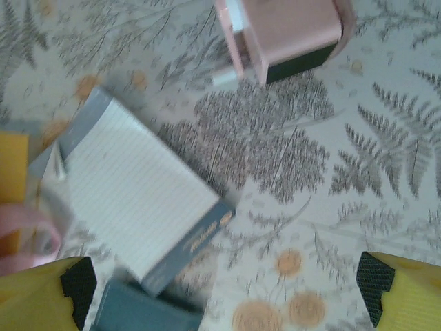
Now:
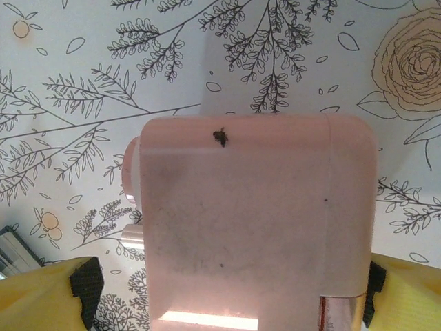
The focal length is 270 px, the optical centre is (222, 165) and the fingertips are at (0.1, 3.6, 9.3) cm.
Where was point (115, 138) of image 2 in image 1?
[184, 14]
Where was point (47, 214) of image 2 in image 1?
[136, 73]
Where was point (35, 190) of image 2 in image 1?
[129, 59]
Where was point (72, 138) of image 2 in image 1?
[155, 20]
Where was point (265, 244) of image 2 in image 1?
out of view
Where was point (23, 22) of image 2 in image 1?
out of view
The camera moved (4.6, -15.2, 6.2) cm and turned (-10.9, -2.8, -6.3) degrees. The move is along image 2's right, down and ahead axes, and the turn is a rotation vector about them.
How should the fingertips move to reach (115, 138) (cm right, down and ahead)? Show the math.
Same point in image 1: (184, 14)
Lens distortion: small
With the camera's turn undone = (184, 14) rotated by (10.9, 2.8, 6.3) degrees = (215, -65)
Shift in y = -65 - 138 = -203 px
Pixels from centre = -65 - 165 = -230 px
Depth = (focal length * move down - pixels from centre * move ahead) / shift = (270 * (-15.2) - (-230) * 6.2) / (-203) = (-4104 - (-1426)) / (-203) = -2678 / (-203) = 13.2 cm
Right of the camera = (x - centre x) * depth / focal length = (115 - 222) * 13.2 / 270 = -5.2 cm
Down from the camera = (y - centre y) * depth / focal length = (138 - 165) * 13.2 / 270 = -1.3 cm
From the fingertips = (right, down, depth) - fingertips = (-5.2, -1.3, 13.2) - (0.1, 3.6, 9.3) = (-5.3, -4.9, 3.9) cm
Between the fingers? no
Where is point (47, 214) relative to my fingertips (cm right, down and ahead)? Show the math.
Same point in image 1: (136, 73)
Lens distortion: small
With the camera's turn undone = (136, 73) rotated by (10.9, 2.8, 6.3) degrees = (157, 4)
Shift in y = 4 - 214 = -210 px
Pixels from centre = 4 - 165 = -161 px
Depth = (focal length * move down - pixels from centre * move ahead) / shift = (270 * (-15.2) - (-161) * 6.2) / (-210) = (-4104 - (-998.2)) / (-210) = -3105.8 / (-210) = 14.8 cm
Right of the camera = (x - centre x) * depth / focal length = (47 - 222) * 14.8 / 270 = -9.6 cm
Down from the camera = (y - centre y) * depth / focal length = (214 - 165) * 14.8 / 270 = 2.7 cm
From the fingertips = (right, down, depth) - fingertips = (-9.6, 2.7, 14.8) - (0.1, 3.6, 9.3) = (-9.7, -0.9, 5.5) cm
Between the fingers? no
